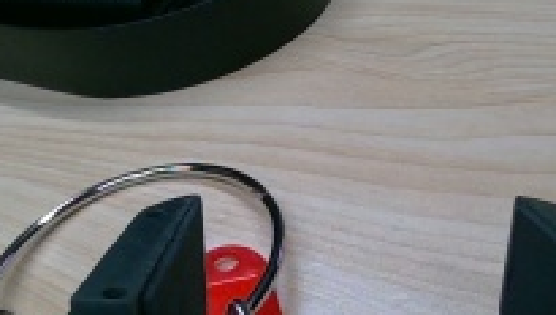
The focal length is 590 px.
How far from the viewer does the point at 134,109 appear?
23.2cm

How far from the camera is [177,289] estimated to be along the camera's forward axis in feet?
0.274

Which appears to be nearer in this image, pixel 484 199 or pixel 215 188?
pixel 484 199

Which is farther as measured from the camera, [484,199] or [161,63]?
[161,63]

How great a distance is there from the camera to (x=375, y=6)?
0.255 m

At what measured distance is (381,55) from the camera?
0.226 m

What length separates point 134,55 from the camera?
0.225 m

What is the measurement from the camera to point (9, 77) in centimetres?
26.5

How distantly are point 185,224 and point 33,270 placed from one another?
105 mm

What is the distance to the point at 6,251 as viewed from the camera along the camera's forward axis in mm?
177

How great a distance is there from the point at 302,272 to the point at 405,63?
0.325ft

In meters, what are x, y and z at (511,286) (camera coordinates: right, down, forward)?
(0.040, 0.022, 0.098)

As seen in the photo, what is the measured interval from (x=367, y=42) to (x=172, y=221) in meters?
0.161

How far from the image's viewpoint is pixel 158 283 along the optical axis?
0.246 feet

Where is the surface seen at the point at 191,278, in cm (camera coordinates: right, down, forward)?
(-1.4, 1.9, 9.2)

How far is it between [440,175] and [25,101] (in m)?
0.174

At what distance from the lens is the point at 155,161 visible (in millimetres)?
206

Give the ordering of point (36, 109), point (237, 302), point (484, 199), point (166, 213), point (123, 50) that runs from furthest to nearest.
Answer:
point (36, 109) → point (123, 50) → point (484, 199) → point (237, 302) → point (166, 213)

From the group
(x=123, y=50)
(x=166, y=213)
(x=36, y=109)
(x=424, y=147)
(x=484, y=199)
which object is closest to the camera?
(x=166, y=213)

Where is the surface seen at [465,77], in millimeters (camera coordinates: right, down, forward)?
(65, -28, 206)

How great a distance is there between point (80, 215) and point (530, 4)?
0.606 ft

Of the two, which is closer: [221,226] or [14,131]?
[221,226]

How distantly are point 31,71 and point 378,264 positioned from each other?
0.570 ft
